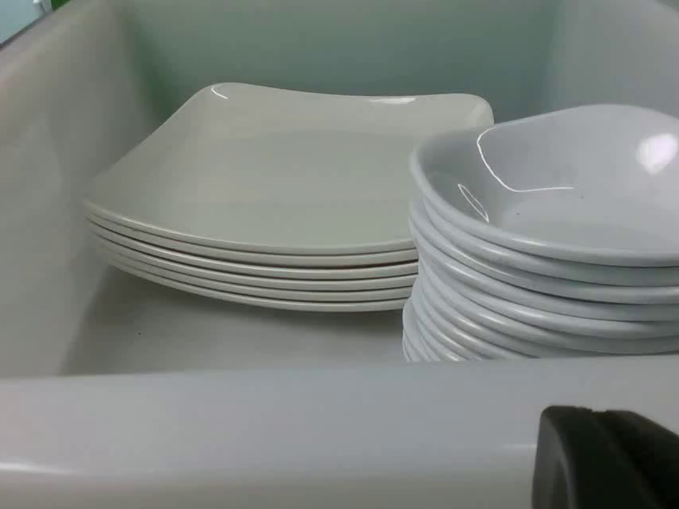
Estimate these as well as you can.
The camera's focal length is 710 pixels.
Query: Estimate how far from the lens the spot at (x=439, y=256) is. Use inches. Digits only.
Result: 9.9
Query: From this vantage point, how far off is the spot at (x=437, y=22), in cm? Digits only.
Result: 56.8
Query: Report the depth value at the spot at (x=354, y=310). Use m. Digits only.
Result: 0.382
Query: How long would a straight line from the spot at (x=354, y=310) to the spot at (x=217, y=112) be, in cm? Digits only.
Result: 22.2
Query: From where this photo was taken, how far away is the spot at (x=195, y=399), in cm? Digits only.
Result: 14.6
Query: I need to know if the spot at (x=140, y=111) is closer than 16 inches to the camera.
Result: no
